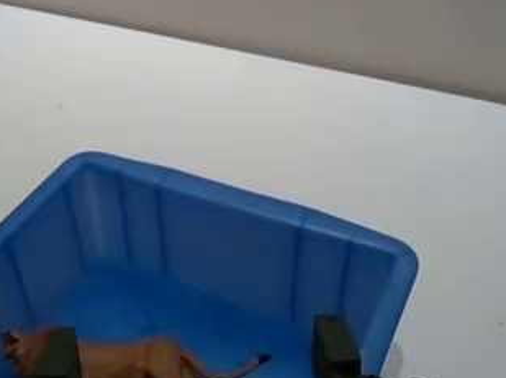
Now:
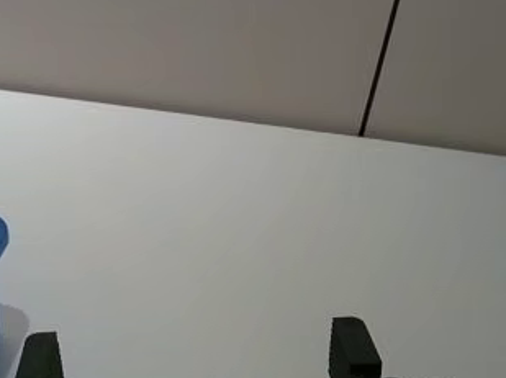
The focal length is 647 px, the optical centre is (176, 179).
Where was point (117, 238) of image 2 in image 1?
[496, 267]
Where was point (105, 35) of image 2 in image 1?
[476, 18]
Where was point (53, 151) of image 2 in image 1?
[407, 149]
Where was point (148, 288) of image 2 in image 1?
out of view
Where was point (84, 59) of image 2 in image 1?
[443, 45]
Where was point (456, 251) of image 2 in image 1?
out of view
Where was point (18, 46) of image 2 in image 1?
[368, 26]
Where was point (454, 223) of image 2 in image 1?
out of view
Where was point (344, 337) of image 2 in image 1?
on the gripper
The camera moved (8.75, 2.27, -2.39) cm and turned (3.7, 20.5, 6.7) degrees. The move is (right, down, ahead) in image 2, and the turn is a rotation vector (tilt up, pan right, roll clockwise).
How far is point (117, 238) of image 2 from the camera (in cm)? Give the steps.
In image 1: (496, 267)
Lens distortion: small
Without the rotation = (496, 267) rotated by (-3.7, -20.5, -6.7) degrees = (253, 277)
Shift in x = 253 - 117 = 136 px
Pixels from centre = 253 - 176 = 77 px
Depth = (focal length * move right - pixels from centre * move ahead) / shift = (647 * 8.75 - 77 * (-2.39)) / 136 = (5661.25 - (-184.03)) / 136 = 5845.28 / 136 = 43.0 cm
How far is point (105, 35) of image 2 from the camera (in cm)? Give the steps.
In image 1: (476, 18)
Lens distortion: small
Without the rotation = (476, 18) rotated by (-3.7, -20.5, -6.7) degrees = (208, 56)
Shift in x = 208 - 105 = 103 px
Pixels from centre = 208 - 176 = 32 px
Depth = (focal length * move right - pixels from centre * move ahead) / shift = (647 * 8.75 - 32 * (-2.39)) / 103 = (5661.25 - (-76.48)) / 103 = 5737.73 / 103 = 55.7 cm
